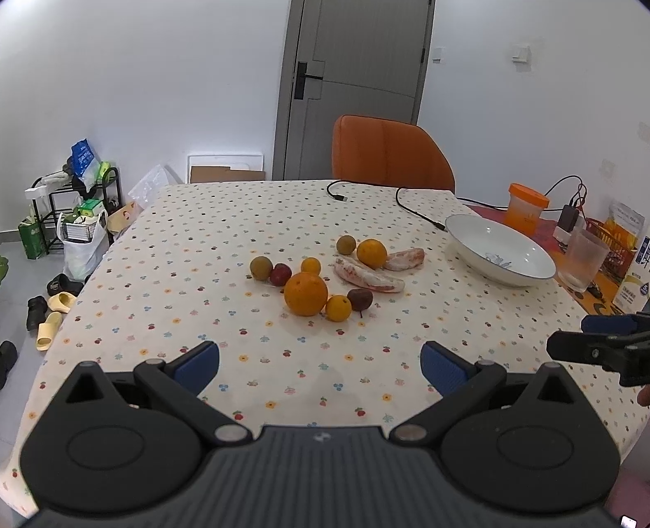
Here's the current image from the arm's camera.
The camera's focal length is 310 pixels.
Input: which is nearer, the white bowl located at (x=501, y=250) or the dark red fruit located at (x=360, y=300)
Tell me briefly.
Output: The dark red fruit is closest.
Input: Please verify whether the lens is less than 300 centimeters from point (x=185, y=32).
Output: Yes.
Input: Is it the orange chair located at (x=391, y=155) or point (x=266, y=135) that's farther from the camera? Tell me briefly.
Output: It would be point (x=266, y=135).
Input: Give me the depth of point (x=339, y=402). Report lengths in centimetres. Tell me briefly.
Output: That's 21.6 centimeters.
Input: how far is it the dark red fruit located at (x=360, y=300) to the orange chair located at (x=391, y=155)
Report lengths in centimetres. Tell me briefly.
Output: About 69.8 centimeters apart.
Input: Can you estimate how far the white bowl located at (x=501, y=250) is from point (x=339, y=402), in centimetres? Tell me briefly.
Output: That's roughly 42.7 centimeters.
